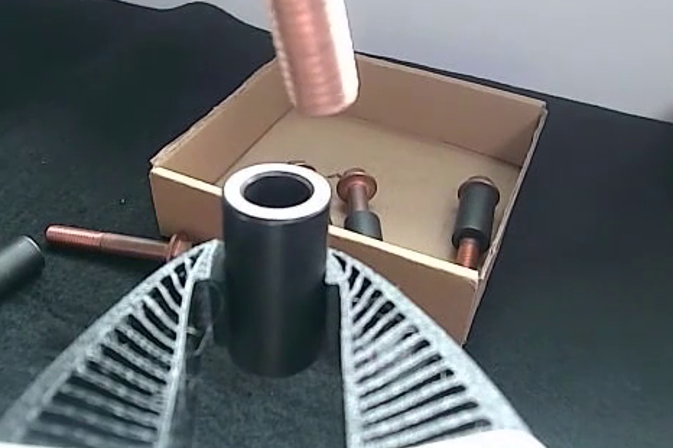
<question>Planning a pinch grasp on the upright black sleeve: how wide is it, in mm? Return JSON.</question>
<answer>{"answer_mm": 17}</answer>
<question>Work out how long the upright black sleeve is. Report lengths in mm. Return JSON.</question>
<answer>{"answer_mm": 39}</answer>
<question>Between the upright black sleeve @ column 275, row 289 and the cardboard box @ column 513, row 129, how far is it, in mm? Return JSON.</question>
<answer>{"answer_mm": 290}</answer>
<question>Need to know the nearer one: the upright black sleeve or the loose bolt. Return JSON.</question>
<answer>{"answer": "upright black sleeve"}</answer>
<question>Could you estimate how far the cardboard box is from the camera, in mm? Return JSON.</question>
<answer>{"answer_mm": 367}</answer>
